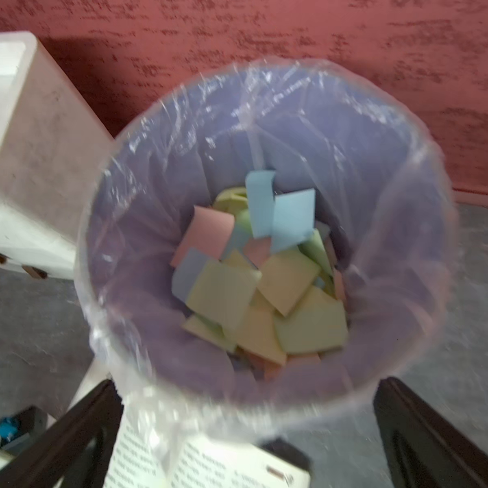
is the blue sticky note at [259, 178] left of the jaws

no

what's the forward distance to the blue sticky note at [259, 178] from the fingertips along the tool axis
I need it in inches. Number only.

9.8

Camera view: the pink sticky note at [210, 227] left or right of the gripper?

left

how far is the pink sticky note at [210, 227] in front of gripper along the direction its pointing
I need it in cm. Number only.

21.7

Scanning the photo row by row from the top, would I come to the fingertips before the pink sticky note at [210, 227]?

no

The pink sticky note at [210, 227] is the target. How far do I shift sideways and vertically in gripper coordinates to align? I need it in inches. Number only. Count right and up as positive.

-1.6, -1.5

